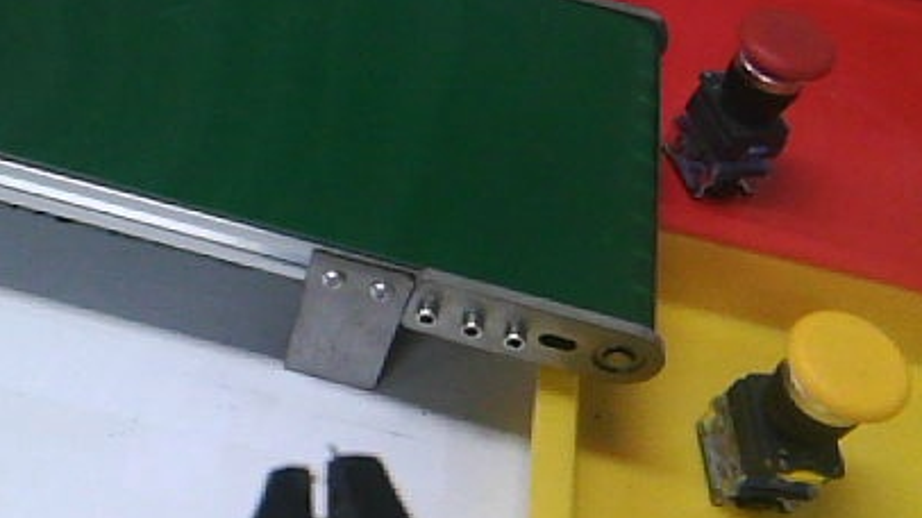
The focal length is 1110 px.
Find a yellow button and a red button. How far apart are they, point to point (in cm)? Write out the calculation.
Yellow button: at (850, 371), depth ≈ 33.7 cm
Red button: at (784, 44), depth ≈ 42.4 cm
Difference in the image plane ≈ 11.5 cm
Depth difference = 42.4 − 33.7 = 8.7 cm
Straight-line distance = √(difference in the image plane² + depth difference²) = √(11.5² + 8.7²) = 14.4 cm
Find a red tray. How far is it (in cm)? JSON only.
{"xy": [909, 180], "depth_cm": 50.0}
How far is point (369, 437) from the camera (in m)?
0.388
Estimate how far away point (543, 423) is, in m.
0.365
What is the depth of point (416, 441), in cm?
39.0
